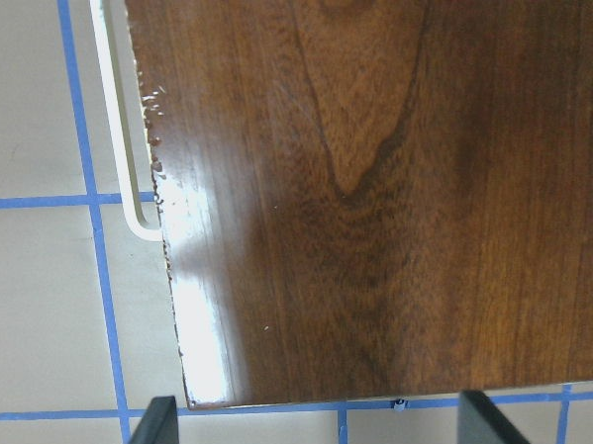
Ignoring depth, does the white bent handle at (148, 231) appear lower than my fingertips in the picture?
no

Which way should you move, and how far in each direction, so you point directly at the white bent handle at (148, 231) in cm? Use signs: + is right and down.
-9.9, -4.6

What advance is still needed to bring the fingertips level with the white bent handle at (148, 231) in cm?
14.6

